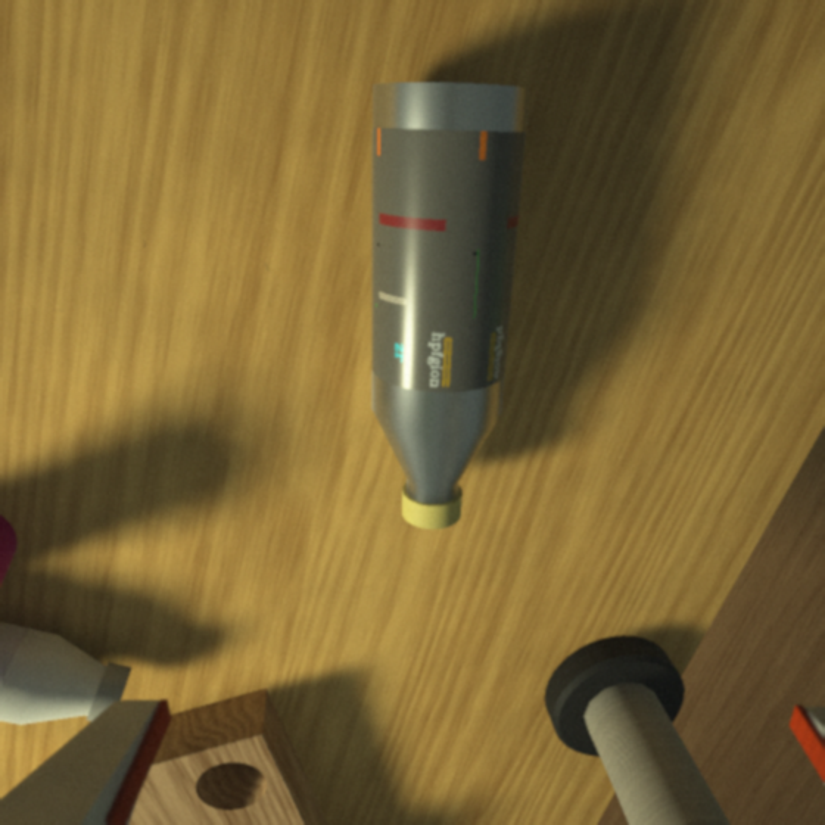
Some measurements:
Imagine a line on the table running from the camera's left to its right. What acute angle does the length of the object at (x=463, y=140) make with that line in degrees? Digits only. 88
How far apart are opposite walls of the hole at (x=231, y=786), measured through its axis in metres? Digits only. 0.041
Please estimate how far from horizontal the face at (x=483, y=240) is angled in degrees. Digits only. 20
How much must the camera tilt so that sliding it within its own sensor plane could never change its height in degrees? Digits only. 25
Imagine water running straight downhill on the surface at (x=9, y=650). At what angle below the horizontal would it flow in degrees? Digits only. 74
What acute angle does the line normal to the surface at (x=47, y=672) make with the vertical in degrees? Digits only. 59
